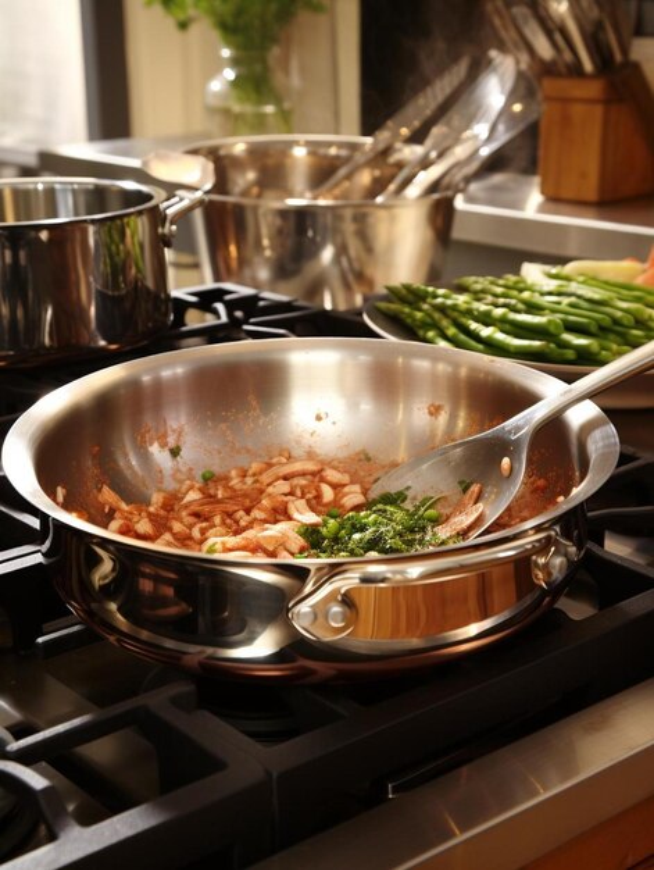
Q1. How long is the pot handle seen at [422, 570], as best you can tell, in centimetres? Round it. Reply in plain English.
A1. The longest measurement of the pot handle seen at [422, 570] is around 14 cm.

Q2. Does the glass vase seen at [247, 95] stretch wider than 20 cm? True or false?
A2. false

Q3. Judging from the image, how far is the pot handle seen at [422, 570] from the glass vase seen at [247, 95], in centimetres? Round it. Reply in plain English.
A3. distance from the pot handle seen at [422, 570] to the glass vase seen at [247, 95] is roughly 160 cm

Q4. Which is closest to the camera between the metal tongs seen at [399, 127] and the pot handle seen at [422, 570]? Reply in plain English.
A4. Checking the metal tongs seen at [399, 127] against the pot handle seen at [422, 570], the one with less depth is the pot handle.

